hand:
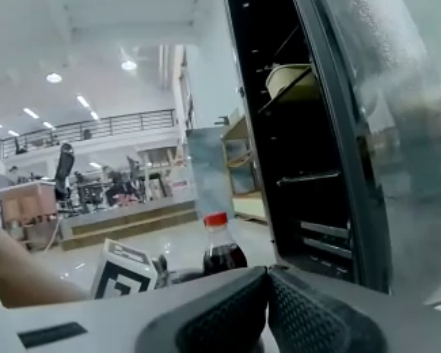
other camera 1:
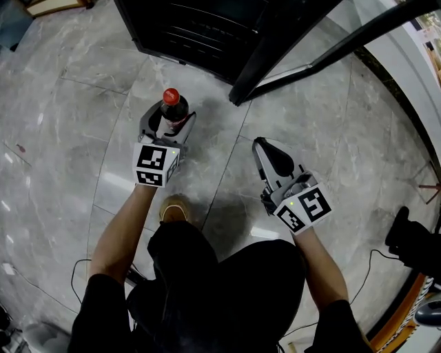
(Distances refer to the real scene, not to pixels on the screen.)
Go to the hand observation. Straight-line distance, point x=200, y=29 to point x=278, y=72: 3148 millimeters.
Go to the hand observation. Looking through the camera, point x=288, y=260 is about 532 millimeters away.
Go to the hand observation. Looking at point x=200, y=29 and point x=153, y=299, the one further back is point x=200, y=29.
